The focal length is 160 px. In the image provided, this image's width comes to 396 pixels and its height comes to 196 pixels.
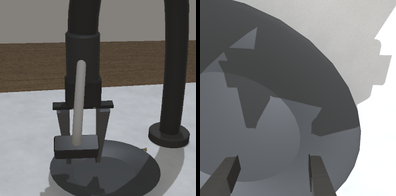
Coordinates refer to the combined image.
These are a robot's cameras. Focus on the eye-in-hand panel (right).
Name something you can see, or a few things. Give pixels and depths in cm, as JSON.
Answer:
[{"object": "plate", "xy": [252, 102], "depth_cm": 11.5}]

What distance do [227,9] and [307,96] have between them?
6.3cm

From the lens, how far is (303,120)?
0.119 metres

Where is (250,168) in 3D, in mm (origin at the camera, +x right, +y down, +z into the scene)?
(-44, 66, 149)

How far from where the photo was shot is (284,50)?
8.7 centimetres

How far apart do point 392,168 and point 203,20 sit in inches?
7.29

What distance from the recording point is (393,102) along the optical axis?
0.117 meters

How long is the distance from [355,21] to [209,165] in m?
0.167

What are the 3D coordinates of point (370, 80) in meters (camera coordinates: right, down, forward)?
(0.050, -0.012, 0.109)

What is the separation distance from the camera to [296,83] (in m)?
0.100

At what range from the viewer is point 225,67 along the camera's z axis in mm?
102

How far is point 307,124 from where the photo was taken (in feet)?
0.392

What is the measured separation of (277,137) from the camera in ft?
0.429

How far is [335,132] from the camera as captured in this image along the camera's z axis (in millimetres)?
114
